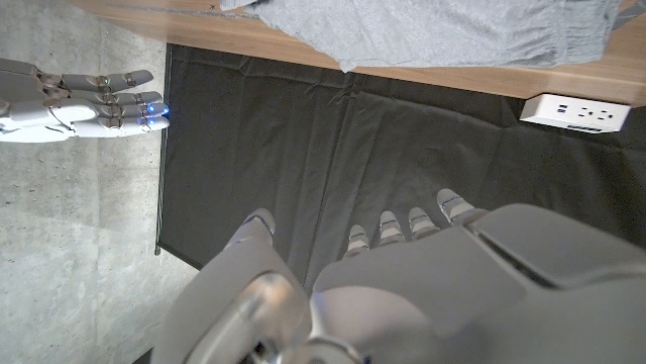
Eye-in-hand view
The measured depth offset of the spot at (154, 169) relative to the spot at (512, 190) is 21 inches.
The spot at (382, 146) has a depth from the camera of 26 inches.
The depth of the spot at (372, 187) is 26 inches.
